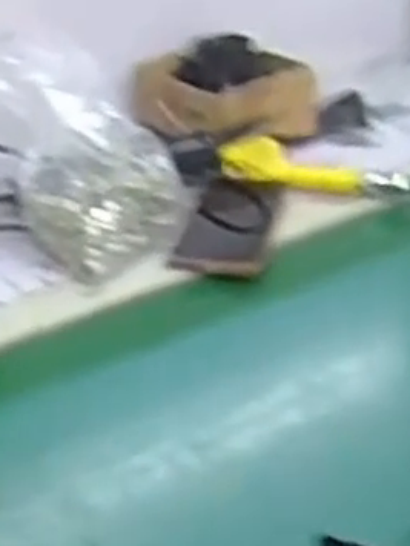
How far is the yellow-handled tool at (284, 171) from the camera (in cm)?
94.9
